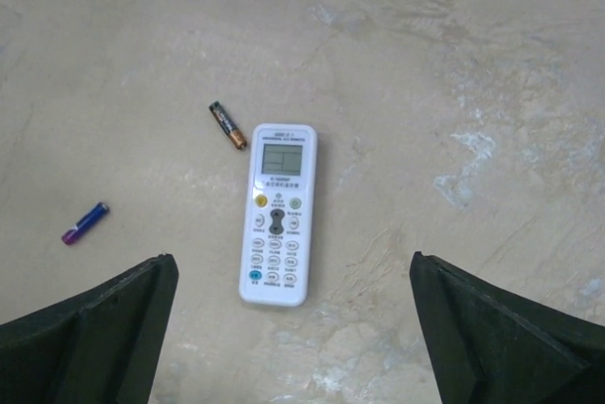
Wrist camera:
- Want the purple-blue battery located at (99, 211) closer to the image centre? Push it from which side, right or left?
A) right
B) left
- B
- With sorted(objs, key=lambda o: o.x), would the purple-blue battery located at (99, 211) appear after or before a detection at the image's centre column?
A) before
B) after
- A
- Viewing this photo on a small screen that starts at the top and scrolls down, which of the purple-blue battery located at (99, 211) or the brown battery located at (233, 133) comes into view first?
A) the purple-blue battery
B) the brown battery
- B
